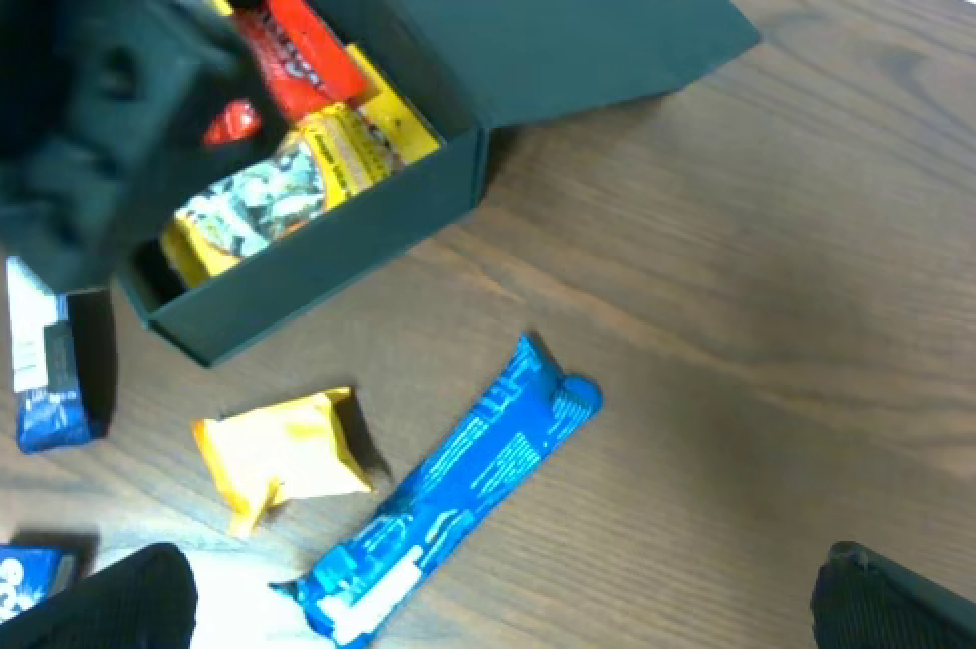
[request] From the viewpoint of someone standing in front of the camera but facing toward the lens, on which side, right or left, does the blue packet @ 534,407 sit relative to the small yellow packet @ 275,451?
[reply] Left.
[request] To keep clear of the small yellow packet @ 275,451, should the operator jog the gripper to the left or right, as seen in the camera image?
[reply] Right.
